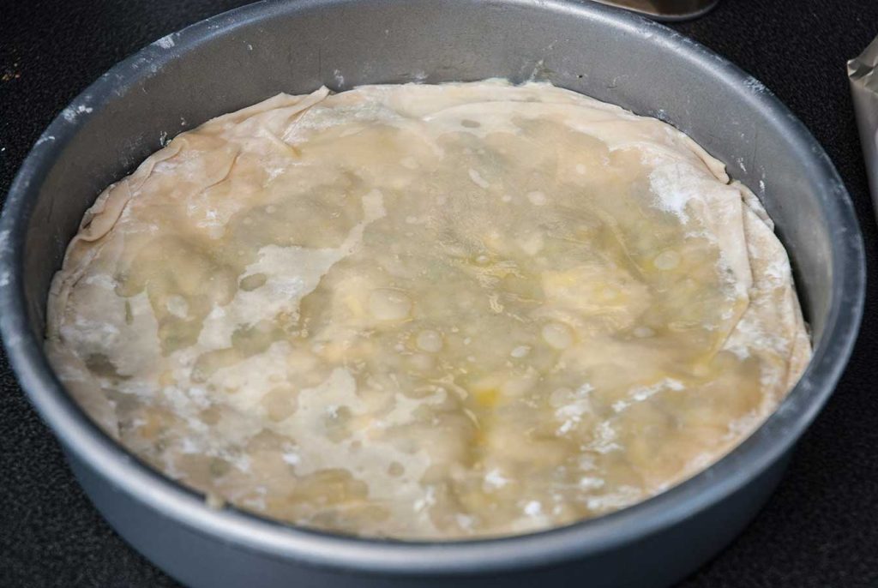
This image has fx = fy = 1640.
Estimate depth: the raw pastry @ (426, 307). Report lengths in m. Just the number.
0.509

The raw pastry @ (426, 307), length end to end? Report lengths in m. Just the number.
0.230

